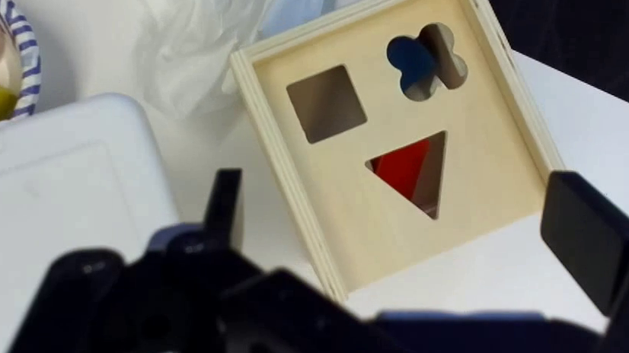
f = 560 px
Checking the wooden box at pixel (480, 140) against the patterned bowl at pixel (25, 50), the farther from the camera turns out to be the patterned bowl.
